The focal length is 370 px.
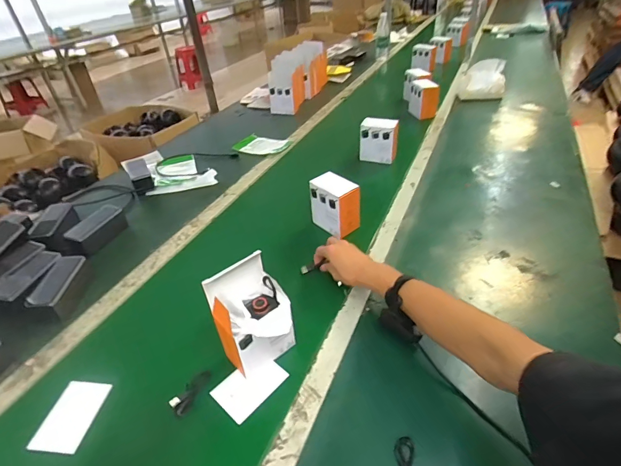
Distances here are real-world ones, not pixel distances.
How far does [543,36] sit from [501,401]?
2.545 metres

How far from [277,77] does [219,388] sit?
1167 mm

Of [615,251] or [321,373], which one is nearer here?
[321,373]

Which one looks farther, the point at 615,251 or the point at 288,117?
the point at 288,117

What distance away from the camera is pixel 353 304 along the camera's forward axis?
0.663 metres

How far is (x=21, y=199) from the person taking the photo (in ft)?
5.075

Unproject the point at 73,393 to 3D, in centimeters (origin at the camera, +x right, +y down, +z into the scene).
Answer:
(-36.0, 24.3, 56.1)

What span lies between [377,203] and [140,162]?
70.2 cm

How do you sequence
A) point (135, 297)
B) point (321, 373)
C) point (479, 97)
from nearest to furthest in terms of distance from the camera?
point (321, 373)
point (135, 297)
point (479, 97)

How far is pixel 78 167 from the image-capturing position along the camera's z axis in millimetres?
1713

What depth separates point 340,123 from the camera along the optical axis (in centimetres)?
126.4

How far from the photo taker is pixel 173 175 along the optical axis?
3.500ft

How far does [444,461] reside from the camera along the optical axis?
45.1 centimetres

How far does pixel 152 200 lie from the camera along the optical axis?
1.014m

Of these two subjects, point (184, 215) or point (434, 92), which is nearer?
point (184, 215)

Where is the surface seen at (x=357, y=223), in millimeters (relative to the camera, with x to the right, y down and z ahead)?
(104, -21, 816)

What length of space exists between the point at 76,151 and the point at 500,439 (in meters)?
1.974

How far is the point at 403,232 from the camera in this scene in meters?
0.808

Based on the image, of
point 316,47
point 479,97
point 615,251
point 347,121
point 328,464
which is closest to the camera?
point 328,464

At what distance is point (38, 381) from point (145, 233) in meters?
0.497

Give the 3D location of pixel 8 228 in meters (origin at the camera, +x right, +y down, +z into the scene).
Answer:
(-0.636, -0.008, 0.779)

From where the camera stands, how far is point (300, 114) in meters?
1.442

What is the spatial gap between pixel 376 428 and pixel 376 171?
30.20 inches
